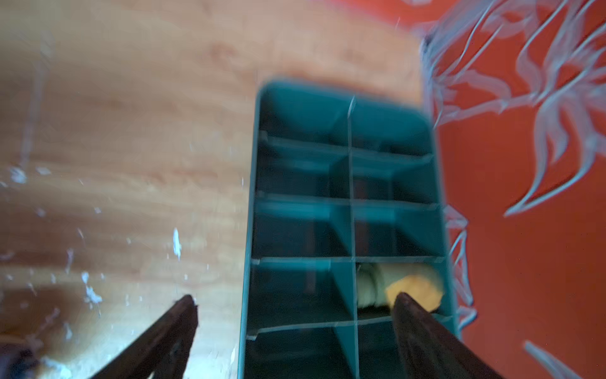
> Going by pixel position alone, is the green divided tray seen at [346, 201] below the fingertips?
no
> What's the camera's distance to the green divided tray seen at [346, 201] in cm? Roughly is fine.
about 26 cm
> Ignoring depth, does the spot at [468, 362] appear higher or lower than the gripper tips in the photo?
lower
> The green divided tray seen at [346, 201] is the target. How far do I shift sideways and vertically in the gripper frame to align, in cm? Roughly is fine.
right 6 cm / down 5 cm
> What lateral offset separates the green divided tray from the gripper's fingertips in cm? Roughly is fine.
right 6 cm
